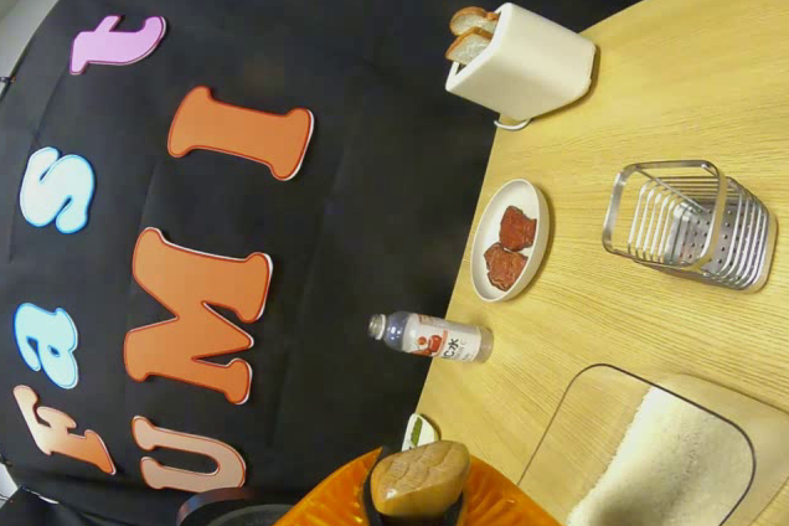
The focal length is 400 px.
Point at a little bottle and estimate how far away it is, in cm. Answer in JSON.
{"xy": [434, 336], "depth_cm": 58.2}
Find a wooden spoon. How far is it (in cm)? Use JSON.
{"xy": [422, 476], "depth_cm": 9.0}
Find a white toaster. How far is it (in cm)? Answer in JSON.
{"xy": [521, 60], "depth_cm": 42.7}
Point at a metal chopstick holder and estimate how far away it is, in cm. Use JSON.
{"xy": [687, 226], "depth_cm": 30.0}
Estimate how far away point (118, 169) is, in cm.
66.3
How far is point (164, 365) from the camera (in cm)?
74.1
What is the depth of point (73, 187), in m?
0.638
